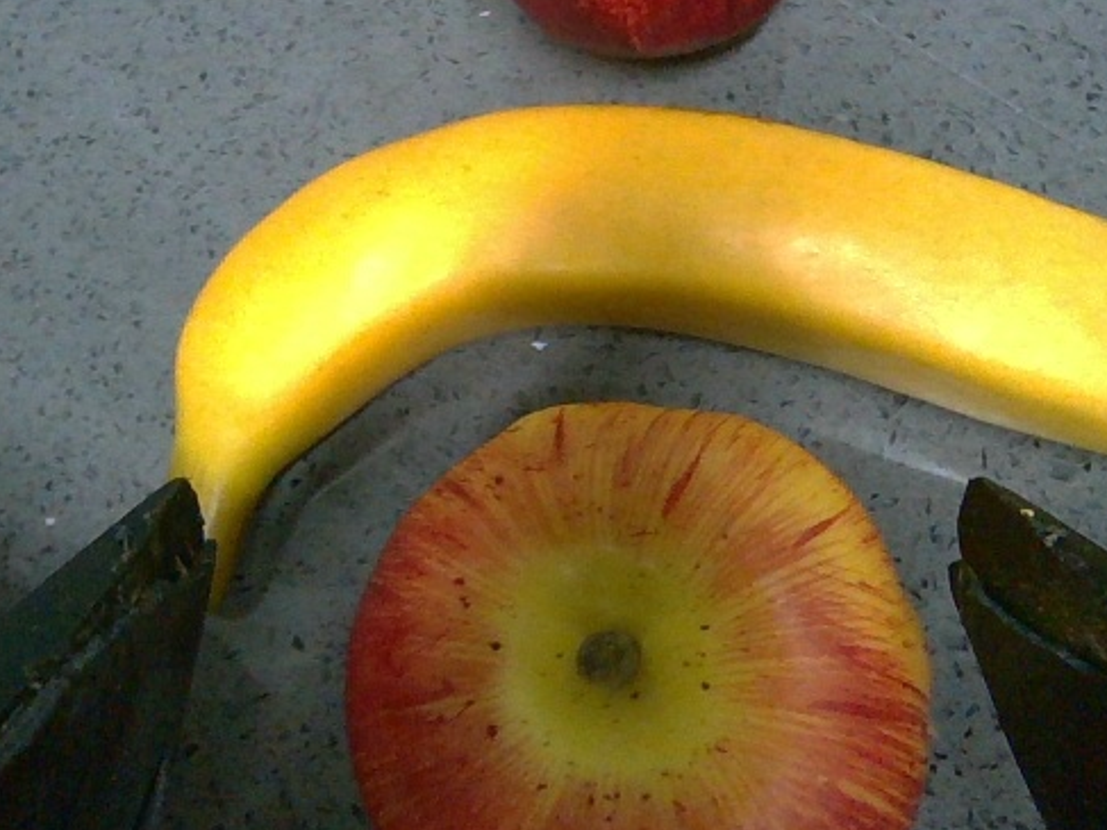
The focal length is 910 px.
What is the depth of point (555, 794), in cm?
9.1
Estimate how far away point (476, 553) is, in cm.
10.4
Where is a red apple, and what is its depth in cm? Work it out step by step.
Location: (637, 653)
Opposite edges: (358, 618), (914, 618)
Size in pixels = 914 - 358 = 556 px
Actual size ≈ 6.2 cm
Distance from the camera = focal length * actual size / size in pixels = 910 * 6.2 / 556 = 10.1 cm
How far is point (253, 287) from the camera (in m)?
0.16
